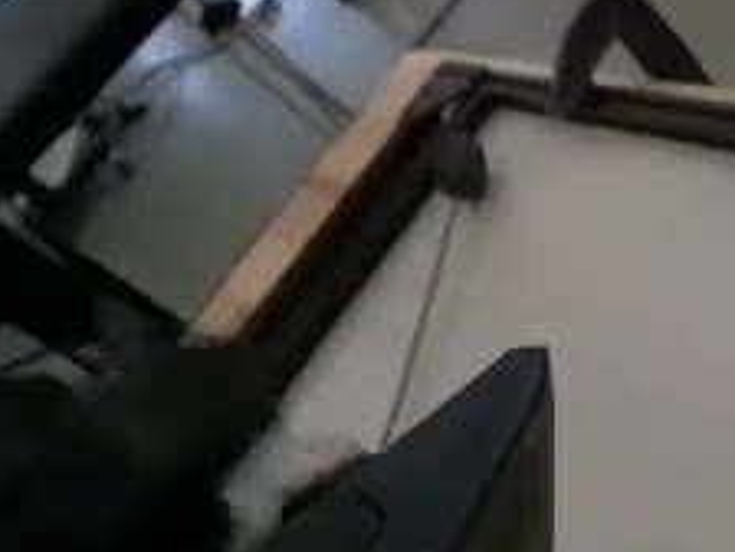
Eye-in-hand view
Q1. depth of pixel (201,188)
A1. Approx. 137.3 in.

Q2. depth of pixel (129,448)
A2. Approx. 11.1 in.

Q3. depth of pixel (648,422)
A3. Approx. 19.3 in.

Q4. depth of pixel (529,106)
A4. Approx. 28.4 in.

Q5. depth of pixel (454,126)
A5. Approx. 29.8 in.

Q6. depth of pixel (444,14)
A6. Approx. 121.8 in.

